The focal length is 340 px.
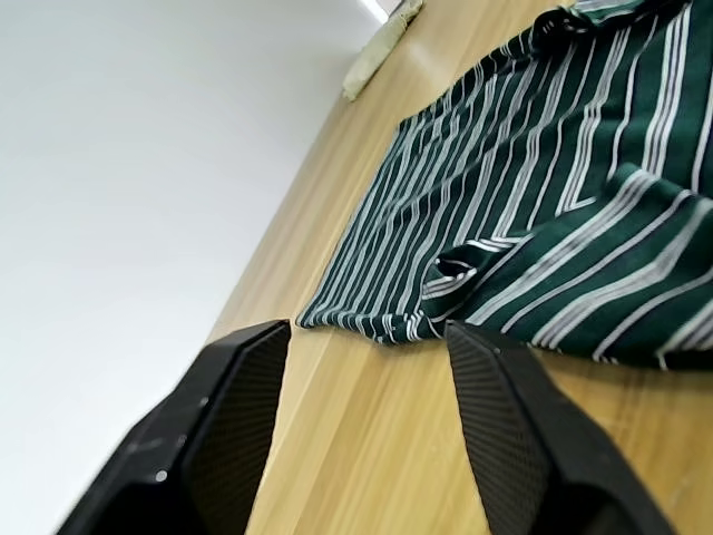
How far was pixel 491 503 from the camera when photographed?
0.070 metres

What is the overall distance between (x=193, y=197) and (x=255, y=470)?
690 mm

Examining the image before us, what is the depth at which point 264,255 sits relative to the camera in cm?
69.4

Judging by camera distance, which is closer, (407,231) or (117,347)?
(407,231)

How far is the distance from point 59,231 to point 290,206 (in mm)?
389

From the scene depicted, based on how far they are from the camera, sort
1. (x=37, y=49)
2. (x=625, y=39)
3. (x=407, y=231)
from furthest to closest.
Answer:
(x=37, y=49), (x=407, y=231), (x=625, y=39)

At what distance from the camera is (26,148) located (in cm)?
52.0

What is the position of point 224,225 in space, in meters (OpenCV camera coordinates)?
(-0.279, -0.131, 0.692)

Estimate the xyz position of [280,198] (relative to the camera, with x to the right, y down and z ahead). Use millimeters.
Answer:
(-181, -203, 756)

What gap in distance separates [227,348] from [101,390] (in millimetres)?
667

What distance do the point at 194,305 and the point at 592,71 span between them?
672 mm

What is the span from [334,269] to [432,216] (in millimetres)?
150

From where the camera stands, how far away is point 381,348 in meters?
0.259

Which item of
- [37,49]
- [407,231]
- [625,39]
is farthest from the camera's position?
[37,49]

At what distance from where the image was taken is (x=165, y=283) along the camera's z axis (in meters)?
0.630

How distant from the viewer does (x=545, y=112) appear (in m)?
0.231

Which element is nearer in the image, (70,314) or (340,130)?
(70,314)

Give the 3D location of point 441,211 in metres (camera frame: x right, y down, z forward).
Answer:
(0.065, -0.063, 0.271)

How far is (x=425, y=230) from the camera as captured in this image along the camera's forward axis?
280mm

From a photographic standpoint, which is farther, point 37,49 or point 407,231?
point 37,49

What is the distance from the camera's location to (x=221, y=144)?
0.686 metres

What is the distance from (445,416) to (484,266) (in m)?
0.084

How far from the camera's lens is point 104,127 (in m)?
0.575
